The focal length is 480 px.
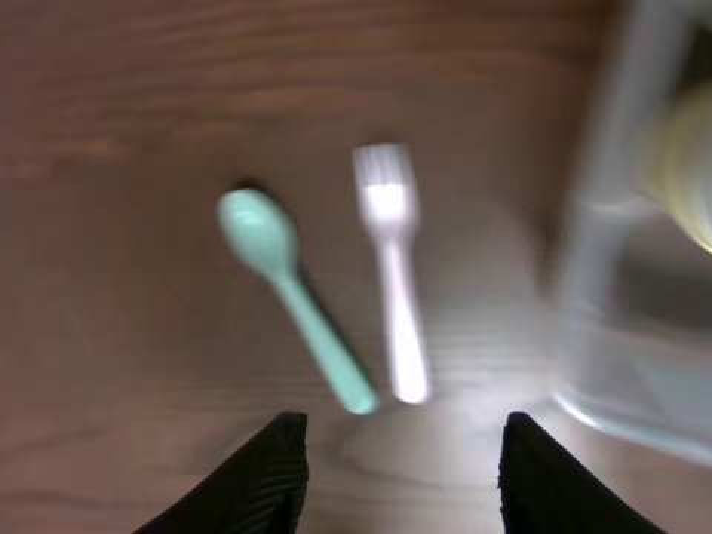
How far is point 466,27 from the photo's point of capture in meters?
0.251

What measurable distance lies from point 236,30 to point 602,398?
1.003ft

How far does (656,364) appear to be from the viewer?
10.75 inches

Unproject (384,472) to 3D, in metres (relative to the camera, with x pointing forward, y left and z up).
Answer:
(0.326, -0.020, -0.140)

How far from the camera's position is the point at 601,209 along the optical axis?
259 millimetres

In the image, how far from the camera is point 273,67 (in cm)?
27.5

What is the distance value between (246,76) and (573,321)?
237 millimetres

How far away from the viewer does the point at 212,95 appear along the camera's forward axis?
0.286 m

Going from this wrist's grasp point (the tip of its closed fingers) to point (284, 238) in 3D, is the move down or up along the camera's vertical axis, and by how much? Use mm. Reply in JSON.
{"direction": "up", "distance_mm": 51}

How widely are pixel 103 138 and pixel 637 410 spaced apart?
1.207 ft

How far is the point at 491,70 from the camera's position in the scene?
0.253 m

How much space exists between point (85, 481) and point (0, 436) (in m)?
0.071

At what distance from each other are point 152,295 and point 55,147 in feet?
0.355

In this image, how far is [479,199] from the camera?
271 mm

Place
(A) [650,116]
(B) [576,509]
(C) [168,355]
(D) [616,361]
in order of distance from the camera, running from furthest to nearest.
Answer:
(C) [168,355] > (D) [616,361] > (A) [650,116] > (B) [576,509]

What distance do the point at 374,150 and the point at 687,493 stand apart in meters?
0.292

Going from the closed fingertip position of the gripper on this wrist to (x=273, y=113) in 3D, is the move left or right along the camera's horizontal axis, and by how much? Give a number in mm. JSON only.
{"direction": "left", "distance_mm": 54}

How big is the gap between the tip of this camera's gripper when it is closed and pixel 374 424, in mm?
235

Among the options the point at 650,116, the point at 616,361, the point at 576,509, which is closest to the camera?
the point at 576,509

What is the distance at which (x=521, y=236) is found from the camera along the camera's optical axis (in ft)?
0.889

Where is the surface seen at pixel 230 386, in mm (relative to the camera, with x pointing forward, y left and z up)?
(332, 84, -81)

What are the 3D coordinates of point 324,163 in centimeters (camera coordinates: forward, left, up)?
(28.3, 1.8, 6.0)

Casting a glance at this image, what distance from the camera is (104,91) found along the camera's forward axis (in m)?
0.298

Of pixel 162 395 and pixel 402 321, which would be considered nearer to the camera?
pixel 402 321

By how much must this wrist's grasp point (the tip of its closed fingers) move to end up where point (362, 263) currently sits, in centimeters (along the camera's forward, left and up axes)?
(19.8, 0.2, 3.6)

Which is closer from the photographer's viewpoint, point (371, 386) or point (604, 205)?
point (604, 205)
